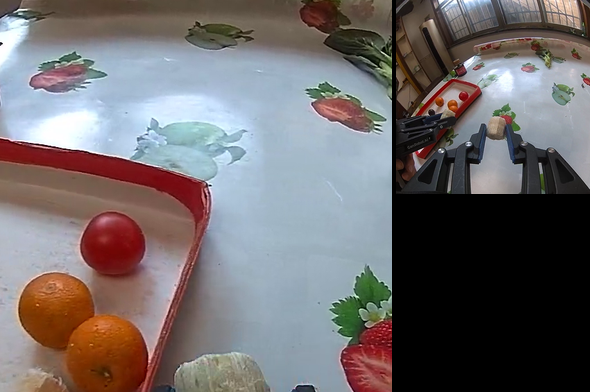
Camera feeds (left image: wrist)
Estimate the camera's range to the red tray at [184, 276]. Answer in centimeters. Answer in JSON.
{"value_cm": 18.9}

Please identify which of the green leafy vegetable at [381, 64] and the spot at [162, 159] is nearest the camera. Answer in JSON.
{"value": "spot at [162, 159]"}

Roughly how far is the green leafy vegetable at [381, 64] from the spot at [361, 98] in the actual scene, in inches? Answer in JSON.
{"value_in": 3.5}

